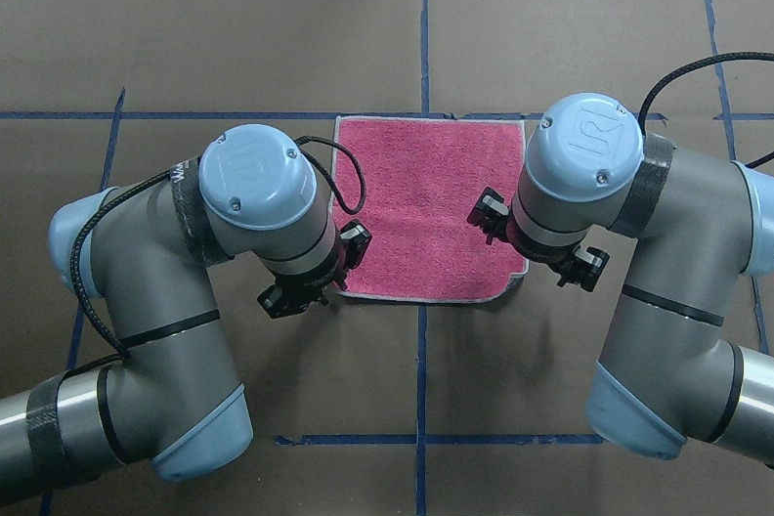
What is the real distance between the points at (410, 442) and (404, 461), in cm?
2.2
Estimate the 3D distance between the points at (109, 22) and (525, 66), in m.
0.573
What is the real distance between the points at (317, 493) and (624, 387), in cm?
40.7
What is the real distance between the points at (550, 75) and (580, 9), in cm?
11.9
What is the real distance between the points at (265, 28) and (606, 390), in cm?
68.3
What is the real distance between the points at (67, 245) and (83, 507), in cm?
39.9
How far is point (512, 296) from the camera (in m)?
0.809
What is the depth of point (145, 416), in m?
0.485
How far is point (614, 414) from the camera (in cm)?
48.6
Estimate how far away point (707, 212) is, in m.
0.479
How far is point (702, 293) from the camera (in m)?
0.478
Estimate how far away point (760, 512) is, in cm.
73.4
